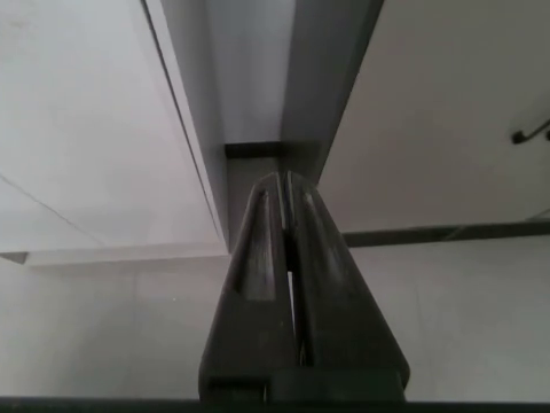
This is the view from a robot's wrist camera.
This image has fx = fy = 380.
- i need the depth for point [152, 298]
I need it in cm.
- 98.8 centimetres
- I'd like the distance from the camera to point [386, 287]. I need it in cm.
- 104.0 centimetres
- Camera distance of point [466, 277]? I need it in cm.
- 108.1 centimetres
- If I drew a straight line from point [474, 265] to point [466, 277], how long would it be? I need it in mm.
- 42 millimetres
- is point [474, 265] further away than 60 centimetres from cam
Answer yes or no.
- yes
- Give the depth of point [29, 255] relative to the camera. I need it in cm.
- 97.7 centimetres
